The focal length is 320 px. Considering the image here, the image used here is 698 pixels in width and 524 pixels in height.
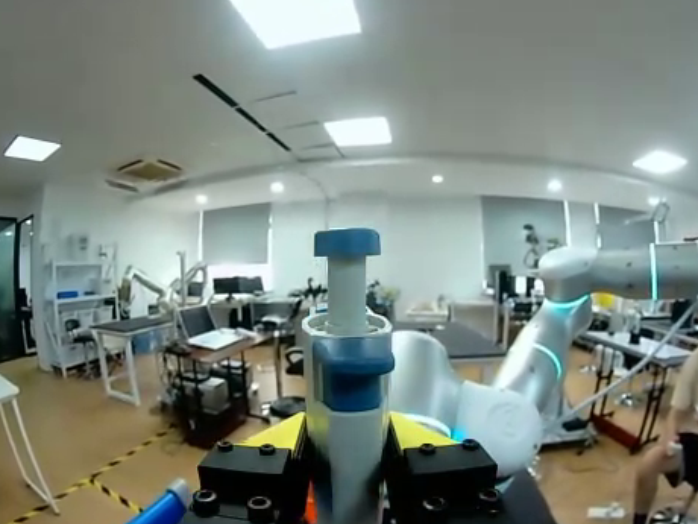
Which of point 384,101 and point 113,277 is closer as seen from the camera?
point 384,101

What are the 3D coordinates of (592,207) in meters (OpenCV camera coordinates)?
(4.528, -1.153, 4.711)

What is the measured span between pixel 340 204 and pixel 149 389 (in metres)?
4.067

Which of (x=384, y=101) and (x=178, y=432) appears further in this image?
(x=384, y=101)

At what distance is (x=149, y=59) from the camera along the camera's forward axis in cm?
147.2

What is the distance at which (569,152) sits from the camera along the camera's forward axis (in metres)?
2.943

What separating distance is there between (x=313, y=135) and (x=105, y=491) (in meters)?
3.496

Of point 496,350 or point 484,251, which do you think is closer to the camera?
point 496,350

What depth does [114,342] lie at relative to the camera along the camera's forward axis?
3.519 metres

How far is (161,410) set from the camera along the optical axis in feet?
7.665

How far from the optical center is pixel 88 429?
5.634ft

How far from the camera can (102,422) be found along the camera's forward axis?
6.174 ft

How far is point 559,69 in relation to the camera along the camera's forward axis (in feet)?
5.168

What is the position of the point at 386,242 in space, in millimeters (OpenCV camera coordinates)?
(613, -328, 5298)

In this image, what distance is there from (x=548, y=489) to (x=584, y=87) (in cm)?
274.6

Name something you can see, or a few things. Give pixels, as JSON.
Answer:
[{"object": "pipette", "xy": [345, 372]}]

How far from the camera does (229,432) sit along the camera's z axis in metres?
2.113

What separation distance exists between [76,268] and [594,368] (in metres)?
7.199
